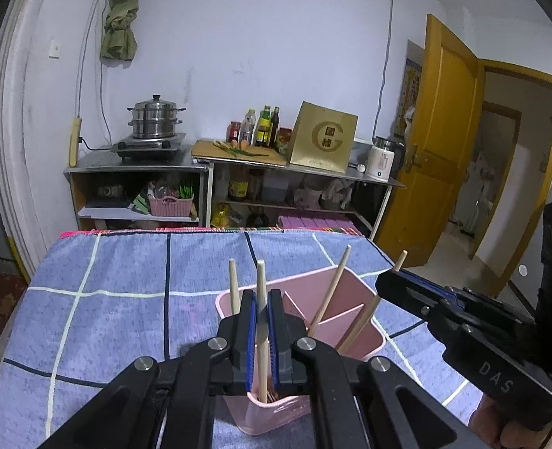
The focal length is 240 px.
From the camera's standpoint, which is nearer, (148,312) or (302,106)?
(148,312)

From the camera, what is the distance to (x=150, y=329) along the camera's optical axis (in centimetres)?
26.9

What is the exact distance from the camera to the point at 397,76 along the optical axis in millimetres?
1367

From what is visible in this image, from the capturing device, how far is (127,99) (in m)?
1.112

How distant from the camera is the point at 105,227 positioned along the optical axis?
1136mm

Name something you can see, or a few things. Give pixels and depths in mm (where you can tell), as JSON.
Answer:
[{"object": "chopstick", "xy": [261, 277]}, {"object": "pink holder", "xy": [363, 338], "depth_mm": 225}, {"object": "counter", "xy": [118, 313], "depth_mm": 274}]

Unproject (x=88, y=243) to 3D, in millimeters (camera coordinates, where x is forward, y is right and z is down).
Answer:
(373, -376, 33)

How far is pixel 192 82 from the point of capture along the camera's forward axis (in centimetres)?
118.5

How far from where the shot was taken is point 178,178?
1053mm

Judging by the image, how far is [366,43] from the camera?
1.220m

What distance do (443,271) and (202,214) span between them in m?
2.206

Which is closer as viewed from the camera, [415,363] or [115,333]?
[115,333]

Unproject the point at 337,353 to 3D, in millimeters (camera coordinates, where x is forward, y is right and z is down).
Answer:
(71, 21, 43)

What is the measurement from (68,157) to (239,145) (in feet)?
2.948

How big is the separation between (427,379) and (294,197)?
4.440 ft

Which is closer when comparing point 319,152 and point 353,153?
point 319,152

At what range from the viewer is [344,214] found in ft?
5.441

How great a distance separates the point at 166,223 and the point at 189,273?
2.766ft
